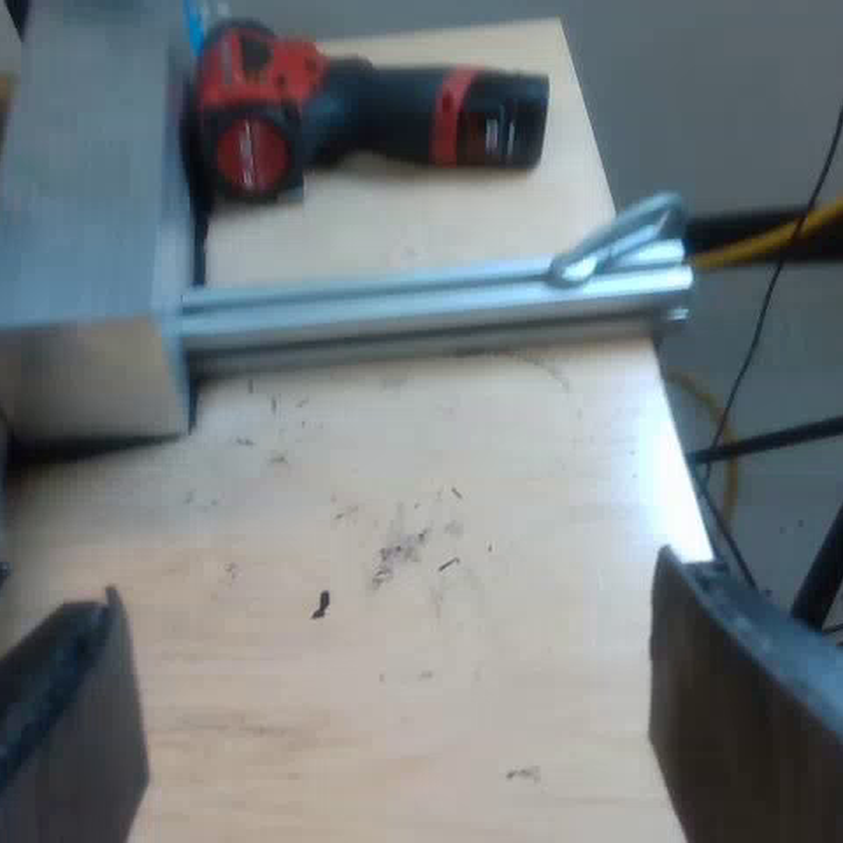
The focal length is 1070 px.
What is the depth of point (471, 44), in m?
0.670
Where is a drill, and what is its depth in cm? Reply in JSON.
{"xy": [359, 113], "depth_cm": 57.8}
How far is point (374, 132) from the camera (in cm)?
58.3
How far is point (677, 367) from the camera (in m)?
1.569
